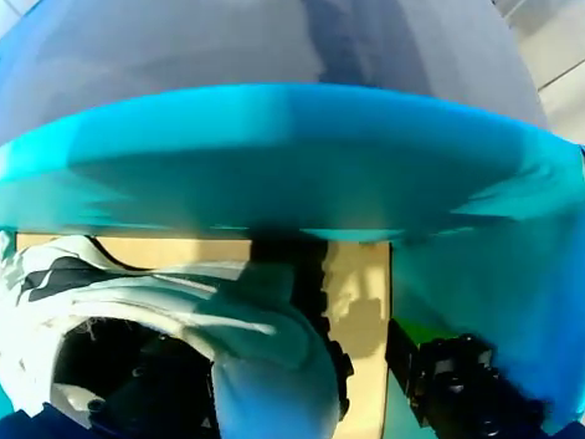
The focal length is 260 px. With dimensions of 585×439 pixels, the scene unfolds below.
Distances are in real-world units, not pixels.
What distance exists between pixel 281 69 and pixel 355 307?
180mm

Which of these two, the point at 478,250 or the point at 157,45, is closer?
the point at 478,250

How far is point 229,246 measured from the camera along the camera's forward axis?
0.158 m

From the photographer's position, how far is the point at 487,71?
18.5 centimetres

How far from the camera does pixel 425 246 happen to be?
0.117m

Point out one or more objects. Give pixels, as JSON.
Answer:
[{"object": "sneaker", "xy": [258, 326]}]

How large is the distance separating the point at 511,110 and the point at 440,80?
0.092 metres

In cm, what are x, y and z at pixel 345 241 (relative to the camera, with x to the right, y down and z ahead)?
(3.2, 1.4, 15.6)

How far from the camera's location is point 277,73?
0.585 ft

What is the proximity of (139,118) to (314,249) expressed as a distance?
0.436 feet

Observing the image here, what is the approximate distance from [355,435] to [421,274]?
136 mm

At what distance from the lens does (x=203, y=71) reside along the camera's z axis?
0.588 ft

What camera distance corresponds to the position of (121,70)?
0.597ft

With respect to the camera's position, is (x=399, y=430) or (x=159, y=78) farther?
(x=159, y=78)

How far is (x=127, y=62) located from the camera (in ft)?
0.599

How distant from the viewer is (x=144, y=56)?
18.3 centimetres

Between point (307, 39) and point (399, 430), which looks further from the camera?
point (307, 39)

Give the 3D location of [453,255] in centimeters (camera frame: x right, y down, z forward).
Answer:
(6.7, 1.5, 9.4)
